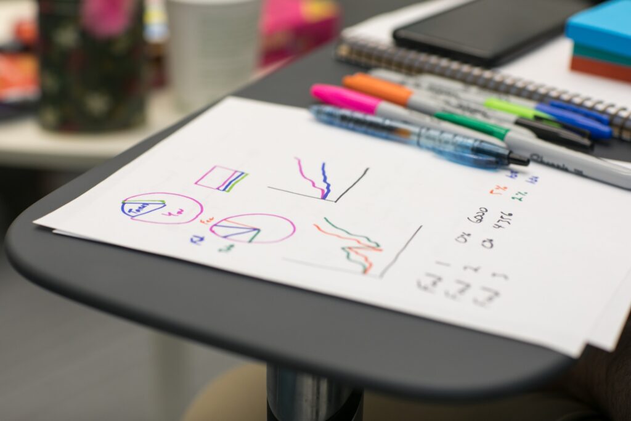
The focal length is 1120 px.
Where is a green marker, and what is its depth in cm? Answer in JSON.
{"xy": [515, 109], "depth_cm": 71.4}
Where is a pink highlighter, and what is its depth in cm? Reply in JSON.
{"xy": [389, 110], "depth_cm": 70.6}
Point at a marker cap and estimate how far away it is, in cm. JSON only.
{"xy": [474, 124], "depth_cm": 68.8}
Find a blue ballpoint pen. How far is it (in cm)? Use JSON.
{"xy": [421, 137], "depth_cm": 68.4}
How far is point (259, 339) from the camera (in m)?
0.52
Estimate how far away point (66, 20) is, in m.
0.87
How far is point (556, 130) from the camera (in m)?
0.68
